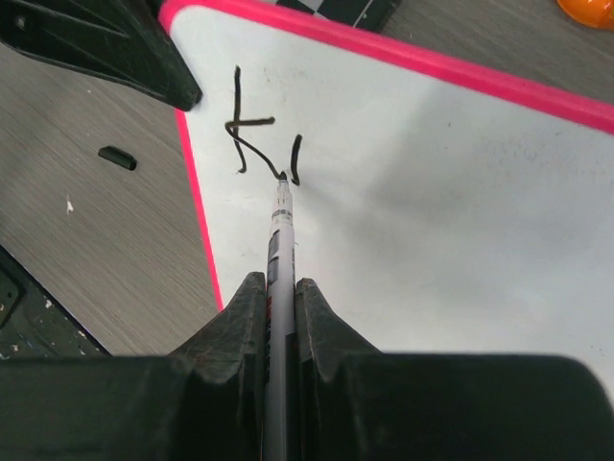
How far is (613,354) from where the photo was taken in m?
0.18

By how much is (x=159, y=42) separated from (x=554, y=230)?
166 millimetres

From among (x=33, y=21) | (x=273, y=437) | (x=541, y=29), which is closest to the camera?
(x=273, y=437)

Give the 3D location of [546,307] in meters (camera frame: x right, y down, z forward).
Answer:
(0.105, 0.034, 0.184)

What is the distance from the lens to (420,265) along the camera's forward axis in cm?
20.2

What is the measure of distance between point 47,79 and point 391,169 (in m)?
0.45

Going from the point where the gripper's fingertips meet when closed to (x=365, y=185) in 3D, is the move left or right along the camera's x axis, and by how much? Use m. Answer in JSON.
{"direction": "right", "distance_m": 0.034}

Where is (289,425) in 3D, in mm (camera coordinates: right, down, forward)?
(-4, 39, 83)

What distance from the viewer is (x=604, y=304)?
0.553 ft

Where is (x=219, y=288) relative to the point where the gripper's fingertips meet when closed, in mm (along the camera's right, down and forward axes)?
(-60, 25, 171)

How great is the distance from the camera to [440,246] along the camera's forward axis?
18.7cm

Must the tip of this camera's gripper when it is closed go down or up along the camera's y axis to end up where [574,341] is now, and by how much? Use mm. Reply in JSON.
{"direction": "down", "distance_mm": 30}

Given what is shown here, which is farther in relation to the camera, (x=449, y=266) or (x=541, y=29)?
(x=541, y=29)

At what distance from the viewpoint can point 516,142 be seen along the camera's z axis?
0.455 feet

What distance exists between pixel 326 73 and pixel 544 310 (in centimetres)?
13.8

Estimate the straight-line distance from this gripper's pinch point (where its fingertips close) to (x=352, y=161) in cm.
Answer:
6.1

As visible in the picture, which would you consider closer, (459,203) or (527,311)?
(459,203)

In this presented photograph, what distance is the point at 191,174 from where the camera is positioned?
224 millimetres

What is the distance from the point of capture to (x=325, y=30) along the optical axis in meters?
0.14

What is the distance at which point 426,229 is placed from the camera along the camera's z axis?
0.18 meters

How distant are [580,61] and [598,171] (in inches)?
10.09

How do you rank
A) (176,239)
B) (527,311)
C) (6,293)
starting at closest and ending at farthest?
1. (527,311)
2. (176,239)
3. (6,293)

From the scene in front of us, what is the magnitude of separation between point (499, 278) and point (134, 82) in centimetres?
17.9

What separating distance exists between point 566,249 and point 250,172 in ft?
0.45

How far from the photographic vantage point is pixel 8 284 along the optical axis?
1.537 ft

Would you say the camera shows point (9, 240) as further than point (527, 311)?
Yes

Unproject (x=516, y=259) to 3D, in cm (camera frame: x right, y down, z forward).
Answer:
(8.6, 1.2, 17.3)
